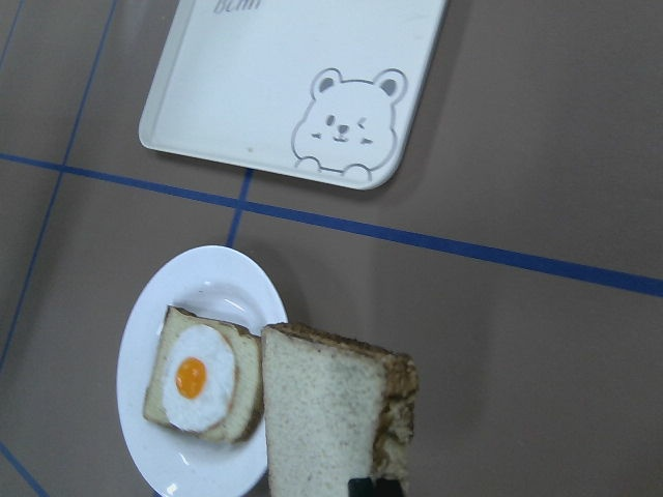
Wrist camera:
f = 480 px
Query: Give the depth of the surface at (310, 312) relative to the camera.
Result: Around 41.9 cm
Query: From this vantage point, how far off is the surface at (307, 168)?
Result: Around 45.4 cm
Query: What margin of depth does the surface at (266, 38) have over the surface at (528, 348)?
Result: Around 21.1 cm
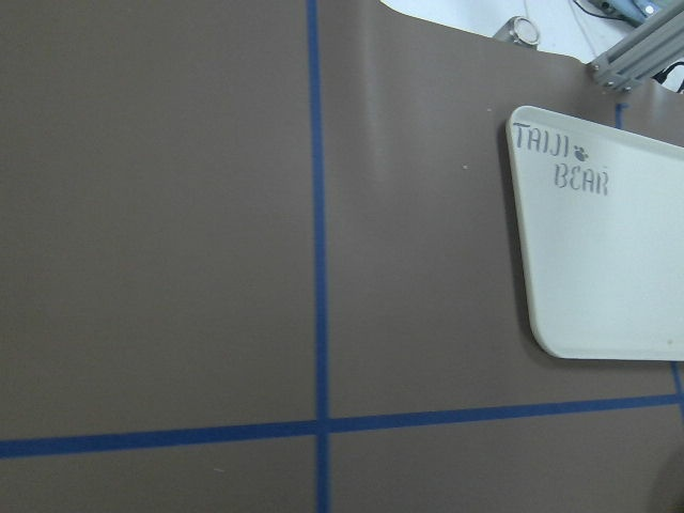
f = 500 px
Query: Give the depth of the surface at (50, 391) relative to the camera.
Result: Around 30.2 cm
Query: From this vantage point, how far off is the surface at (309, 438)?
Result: Around 35.4 cm
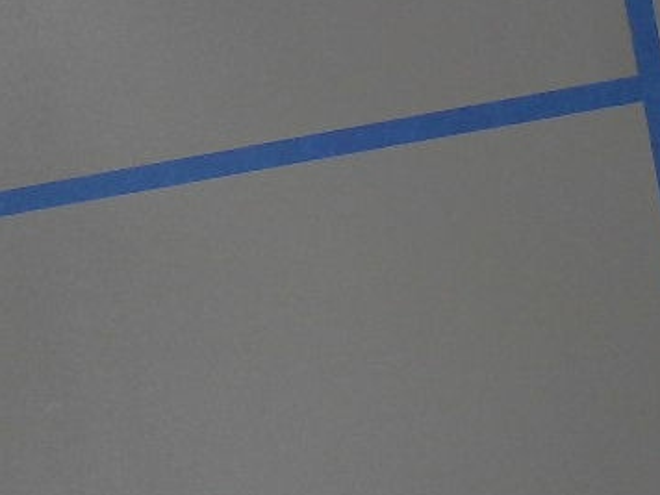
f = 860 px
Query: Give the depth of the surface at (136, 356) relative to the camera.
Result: Around 35.9 cm
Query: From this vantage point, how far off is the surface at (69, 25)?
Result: Around 35.1 cm
